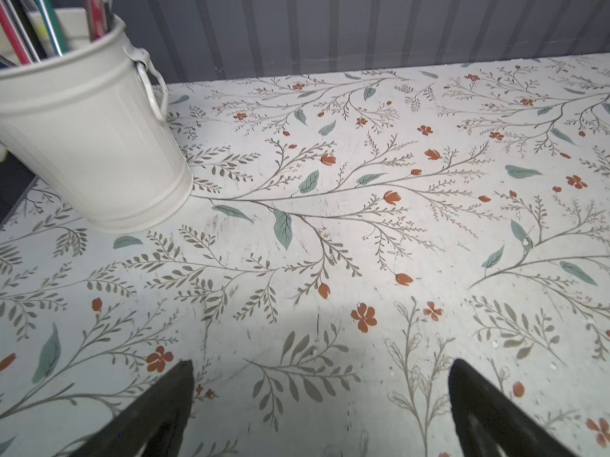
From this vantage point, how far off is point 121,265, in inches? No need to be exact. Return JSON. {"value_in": 8}
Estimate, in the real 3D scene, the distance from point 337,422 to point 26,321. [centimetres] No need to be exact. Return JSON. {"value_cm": 21}
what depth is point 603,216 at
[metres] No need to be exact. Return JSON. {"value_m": 0.20}
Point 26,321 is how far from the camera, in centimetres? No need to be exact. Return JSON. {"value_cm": 18}
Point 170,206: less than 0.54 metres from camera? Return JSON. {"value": true}
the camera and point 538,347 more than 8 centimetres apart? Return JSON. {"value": true}
